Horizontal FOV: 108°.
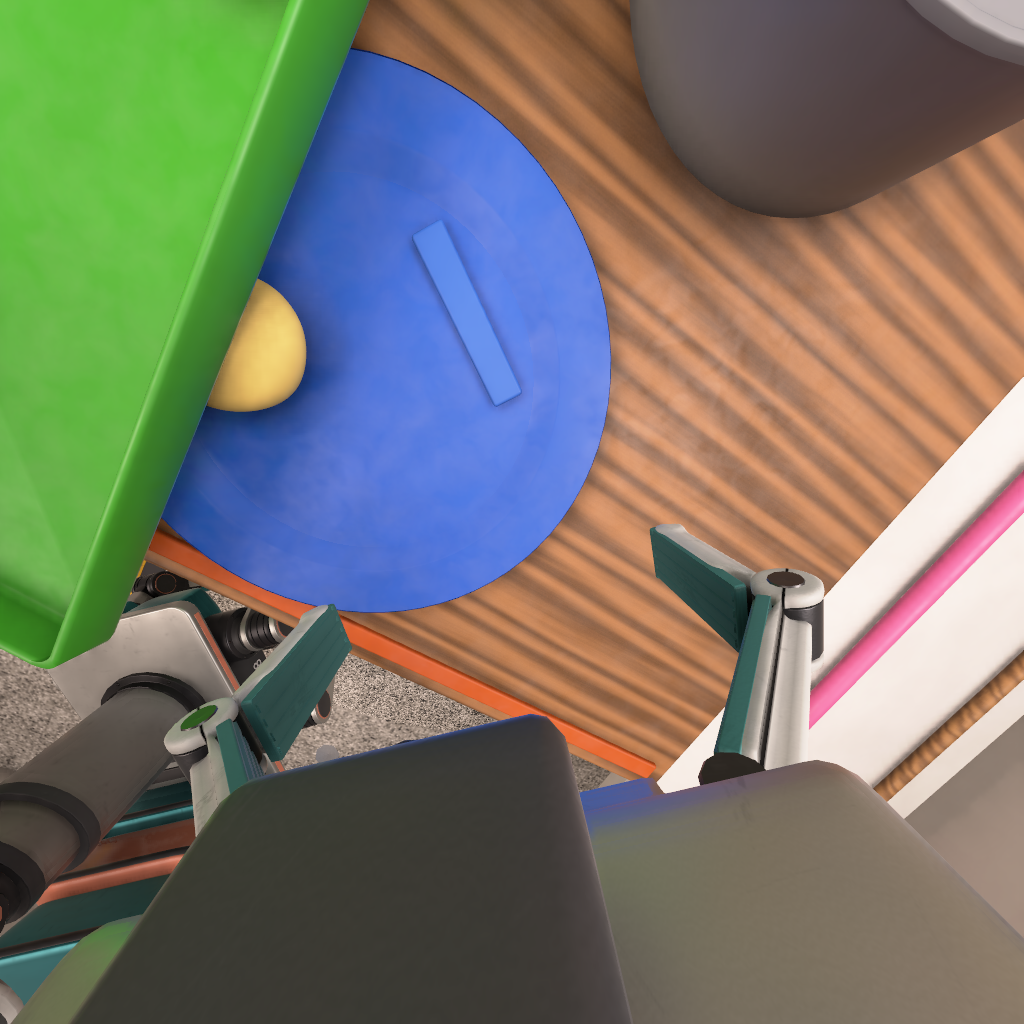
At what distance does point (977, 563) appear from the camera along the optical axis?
64.0 cm

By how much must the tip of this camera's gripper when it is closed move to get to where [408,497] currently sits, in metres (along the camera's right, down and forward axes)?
(-0.115, -0.052, 0.266)

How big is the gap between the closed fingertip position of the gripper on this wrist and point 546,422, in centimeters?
28.2

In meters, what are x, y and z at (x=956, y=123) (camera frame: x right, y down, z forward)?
(0.296, -0.258, 0.246)

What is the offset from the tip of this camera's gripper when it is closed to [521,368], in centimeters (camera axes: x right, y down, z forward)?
(1.7, -19.1, 23.3)

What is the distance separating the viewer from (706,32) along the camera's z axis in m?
0.266

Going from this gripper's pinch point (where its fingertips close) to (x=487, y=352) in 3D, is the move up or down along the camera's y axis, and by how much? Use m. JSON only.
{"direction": "up", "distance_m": 0.203}

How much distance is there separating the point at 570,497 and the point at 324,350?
1.014ft

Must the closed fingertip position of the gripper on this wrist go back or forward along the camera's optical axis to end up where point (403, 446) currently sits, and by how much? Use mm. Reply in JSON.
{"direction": "forward", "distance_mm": 250}

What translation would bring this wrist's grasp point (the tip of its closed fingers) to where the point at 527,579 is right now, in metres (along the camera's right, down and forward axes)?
(0.027, 0.052, 0.309)

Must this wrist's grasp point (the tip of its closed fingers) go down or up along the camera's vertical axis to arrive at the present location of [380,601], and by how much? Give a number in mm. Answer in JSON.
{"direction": "down", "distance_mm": 76}

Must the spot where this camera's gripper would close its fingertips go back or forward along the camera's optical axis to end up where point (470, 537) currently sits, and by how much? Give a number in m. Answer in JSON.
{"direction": "forward", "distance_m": 0.276}

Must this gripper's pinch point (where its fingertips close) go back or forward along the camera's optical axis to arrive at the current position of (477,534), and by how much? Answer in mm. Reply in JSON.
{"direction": "forward", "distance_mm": 275}

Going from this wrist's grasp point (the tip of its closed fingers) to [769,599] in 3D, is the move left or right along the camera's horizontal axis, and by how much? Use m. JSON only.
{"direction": "right", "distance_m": 0.076}

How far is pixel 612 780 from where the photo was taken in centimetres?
80.2

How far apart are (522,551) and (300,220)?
1.325ft

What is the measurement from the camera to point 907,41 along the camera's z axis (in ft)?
0.673

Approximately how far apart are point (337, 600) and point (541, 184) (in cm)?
49.3

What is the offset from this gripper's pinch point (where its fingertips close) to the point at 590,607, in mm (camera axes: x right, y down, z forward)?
(112, 93, 325)

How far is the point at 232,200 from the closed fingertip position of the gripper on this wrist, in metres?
0.308
